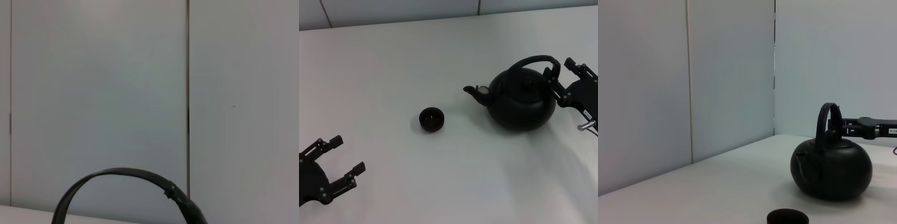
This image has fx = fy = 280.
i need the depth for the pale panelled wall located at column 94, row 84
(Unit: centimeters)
55.0
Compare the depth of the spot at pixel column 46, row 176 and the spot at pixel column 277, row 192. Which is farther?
spot at pixel column 46, row 176
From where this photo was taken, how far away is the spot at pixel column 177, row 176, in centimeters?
49.5
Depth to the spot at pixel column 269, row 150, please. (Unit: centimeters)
44.6
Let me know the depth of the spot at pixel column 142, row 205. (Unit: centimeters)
51.7
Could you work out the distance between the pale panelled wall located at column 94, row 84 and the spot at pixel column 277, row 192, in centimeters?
37.1
